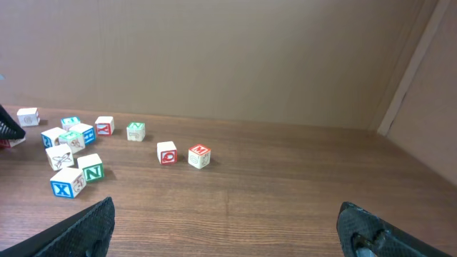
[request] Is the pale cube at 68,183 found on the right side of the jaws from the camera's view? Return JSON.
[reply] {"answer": false}
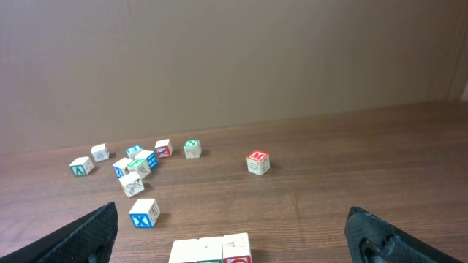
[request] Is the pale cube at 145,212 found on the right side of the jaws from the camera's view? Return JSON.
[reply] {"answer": false}
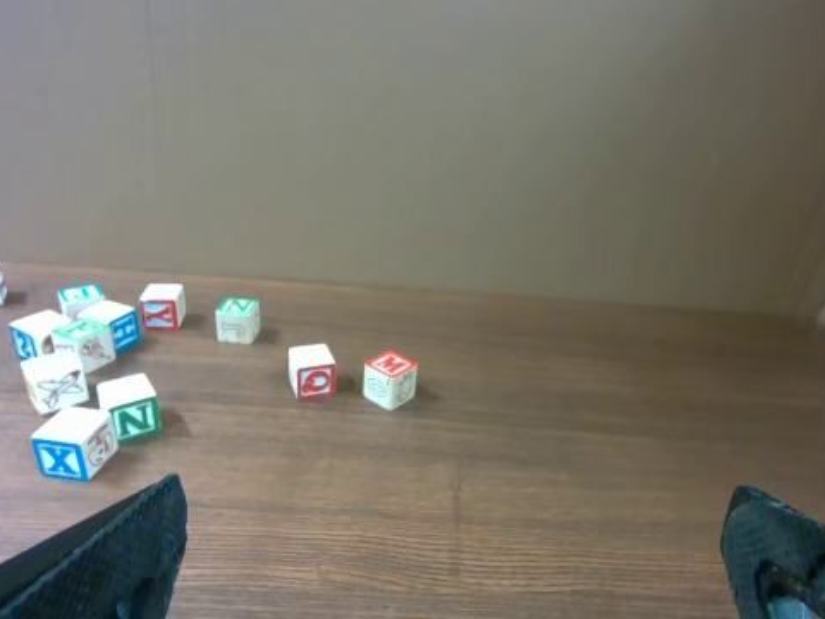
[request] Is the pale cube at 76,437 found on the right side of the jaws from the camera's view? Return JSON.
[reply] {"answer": false}
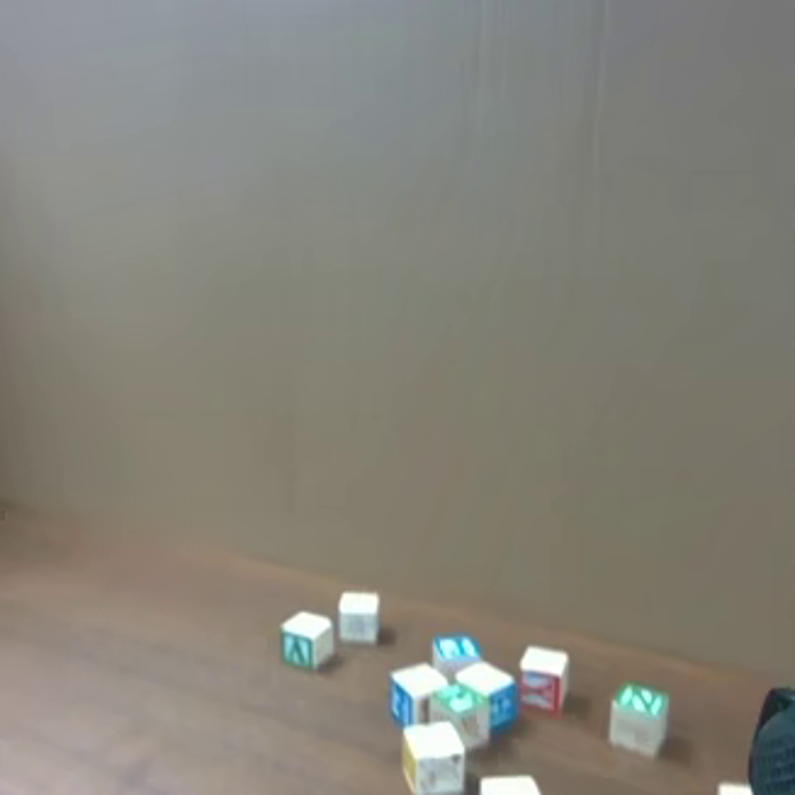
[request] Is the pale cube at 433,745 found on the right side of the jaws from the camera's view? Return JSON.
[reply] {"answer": true}
